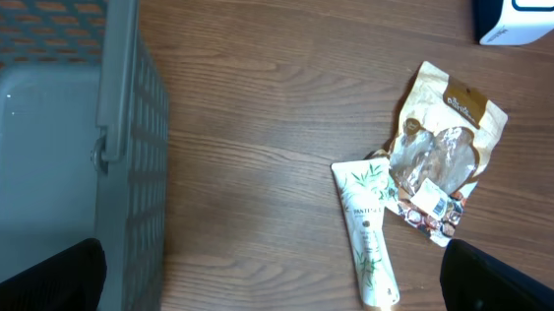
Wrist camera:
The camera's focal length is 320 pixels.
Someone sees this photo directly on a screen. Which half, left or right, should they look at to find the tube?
right

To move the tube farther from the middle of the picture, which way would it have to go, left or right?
right

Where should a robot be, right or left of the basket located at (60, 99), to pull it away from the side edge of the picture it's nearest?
right

